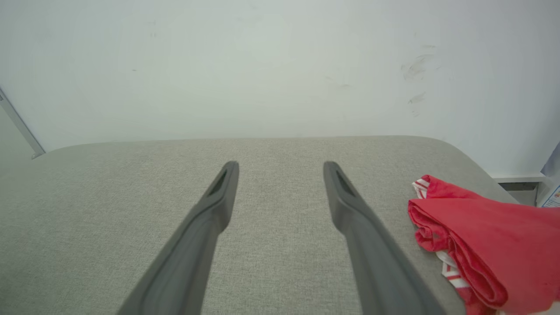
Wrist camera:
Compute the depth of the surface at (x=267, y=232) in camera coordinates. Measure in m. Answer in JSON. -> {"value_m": 0.275}
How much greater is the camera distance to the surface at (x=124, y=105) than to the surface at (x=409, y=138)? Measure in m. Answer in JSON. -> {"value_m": 0.251}
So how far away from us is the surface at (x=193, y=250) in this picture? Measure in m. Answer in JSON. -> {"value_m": 0.065}
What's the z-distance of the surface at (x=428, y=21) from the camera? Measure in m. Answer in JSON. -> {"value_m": 0.514}
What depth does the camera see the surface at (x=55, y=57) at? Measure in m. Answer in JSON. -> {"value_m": 0.665}
